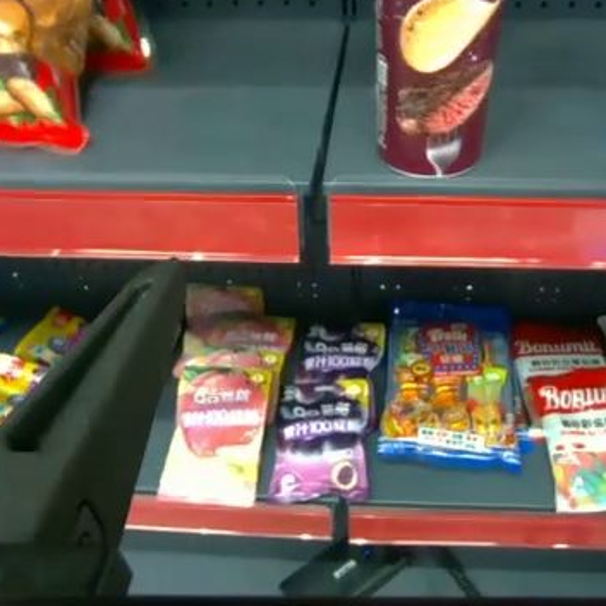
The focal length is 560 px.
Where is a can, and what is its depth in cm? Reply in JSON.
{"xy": [438, 23], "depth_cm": 27.5}
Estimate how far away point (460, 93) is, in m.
0.300
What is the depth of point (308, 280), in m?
0.786
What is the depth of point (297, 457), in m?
0.649
